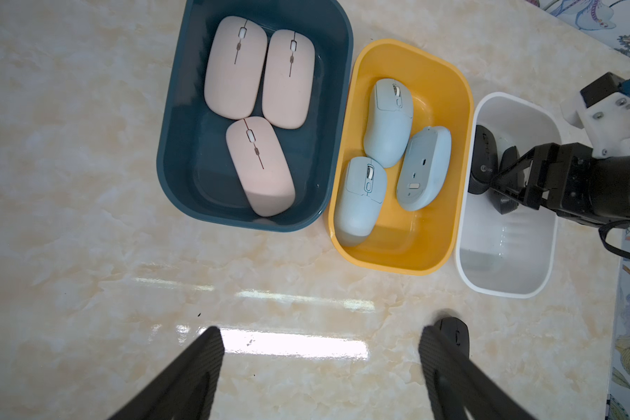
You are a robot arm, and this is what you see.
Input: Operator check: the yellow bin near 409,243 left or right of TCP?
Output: right
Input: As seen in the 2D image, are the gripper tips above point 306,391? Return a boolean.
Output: True
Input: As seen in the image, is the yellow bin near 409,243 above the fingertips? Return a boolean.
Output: True
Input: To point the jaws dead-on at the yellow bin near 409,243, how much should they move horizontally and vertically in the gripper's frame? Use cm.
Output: 12.3 to the right / 10.7 down
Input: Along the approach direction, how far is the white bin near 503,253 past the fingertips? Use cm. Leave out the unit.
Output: 24.6
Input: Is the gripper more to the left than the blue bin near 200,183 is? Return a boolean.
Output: False
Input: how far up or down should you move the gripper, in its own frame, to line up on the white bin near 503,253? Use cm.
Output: 14.6 down
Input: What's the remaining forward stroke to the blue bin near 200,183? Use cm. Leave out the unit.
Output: 19.4
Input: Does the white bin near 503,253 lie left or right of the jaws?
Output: right
